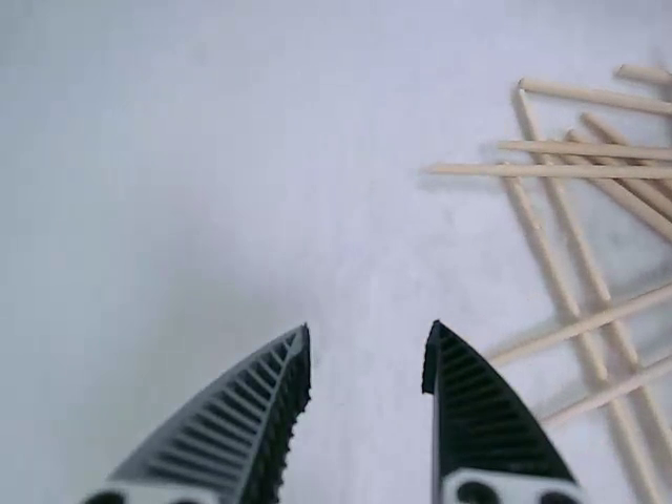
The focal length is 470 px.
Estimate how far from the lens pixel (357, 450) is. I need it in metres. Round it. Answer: 0.22 m
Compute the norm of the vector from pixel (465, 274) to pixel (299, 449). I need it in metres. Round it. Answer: 0.12 m
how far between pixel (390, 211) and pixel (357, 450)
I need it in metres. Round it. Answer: 0.12 m
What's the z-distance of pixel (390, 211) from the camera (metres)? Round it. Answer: 0.25 m
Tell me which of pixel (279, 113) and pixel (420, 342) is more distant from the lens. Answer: pixel (279, 113)
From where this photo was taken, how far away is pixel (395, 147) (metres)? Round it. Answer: 0.26 m
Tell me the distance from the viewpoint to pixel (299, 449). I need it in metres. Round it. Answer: 0.23 m
